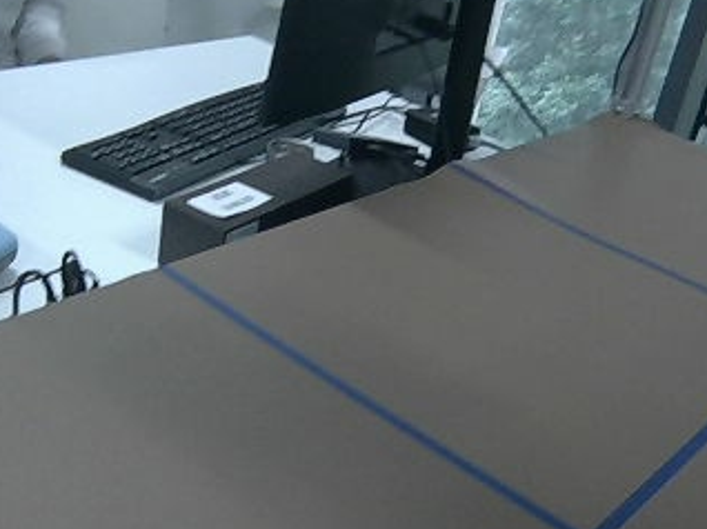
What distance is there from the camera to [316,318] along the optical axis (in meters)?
0.793

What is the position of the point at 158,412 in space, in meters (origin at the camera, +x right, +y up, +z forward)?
(-0.125, -0.095, 0.657)

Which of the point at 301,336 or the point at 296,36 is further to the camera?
the point at 296,36

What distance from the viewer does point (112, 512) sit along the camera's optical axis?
571 millimetres

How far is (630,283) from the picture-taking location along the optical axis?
0.939 m

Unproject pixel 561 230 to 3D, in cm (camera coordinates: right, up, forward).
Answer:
(20.5, 3.4, 102.1)

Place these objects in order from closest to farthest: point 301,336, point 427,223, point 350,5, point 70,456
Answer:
point 70,456 → point 301,336 → point 427,223 → point 350,5

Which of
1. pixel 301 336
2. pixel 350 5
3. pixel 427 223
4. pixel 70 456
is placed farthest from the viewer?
pixel 350 5

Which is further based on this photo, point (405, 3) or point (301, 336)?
point (405, 3)

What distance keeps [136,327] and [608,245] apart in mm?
485

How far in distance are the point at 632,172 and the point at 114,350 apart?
27.87 inches

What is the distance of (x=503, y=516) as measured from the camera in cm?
62.3

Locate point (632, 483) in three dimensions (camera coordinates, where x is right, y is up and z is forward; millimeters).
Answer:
(182, -143, 673)

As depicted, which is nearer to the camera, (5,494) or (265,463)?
(5,494)

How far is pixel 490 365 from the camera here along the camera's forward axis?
773 millimetres

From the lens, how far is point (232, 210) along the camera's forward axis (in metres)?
1.017

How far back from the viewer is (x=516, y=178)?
3.682 ft

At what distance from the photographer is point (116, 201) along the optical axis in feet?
3.769

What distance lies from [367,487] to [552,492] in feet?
0.397

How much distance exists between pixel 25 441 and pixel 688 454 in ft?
1.441

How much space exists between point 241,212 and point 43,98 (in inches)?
19.58

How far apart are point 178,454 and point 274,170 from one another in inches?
21.64

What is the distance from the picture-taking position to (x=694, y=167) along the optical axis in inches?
49.17
